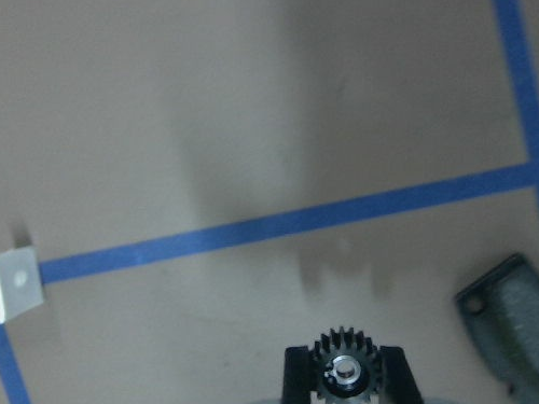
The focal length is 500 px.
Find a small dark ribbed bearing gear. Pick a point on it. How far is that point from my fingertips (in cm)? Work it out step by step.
Where the fingertips would meet: pixel (343, 378), depth ≈ 16.0 cm
Small dark ribbed bearing gear: pixel (346, 358), depth ≈ 15.0 cm
Forward = object depth − fingertip depth = 15.0 − 16.0 = -1.0 cm
Right of the fingertips ≈ 0.0 cm
Down from the fingertips ≈ -1.0 cm
Total distance = √(forward² + right² + down²) = √((-1.0)² + 0.0² + (-1.0)²) = 1.4 cm
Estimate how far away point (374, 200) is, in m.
0.204
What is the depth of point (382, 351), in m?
0.154
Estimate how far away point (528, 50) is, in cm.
19.4
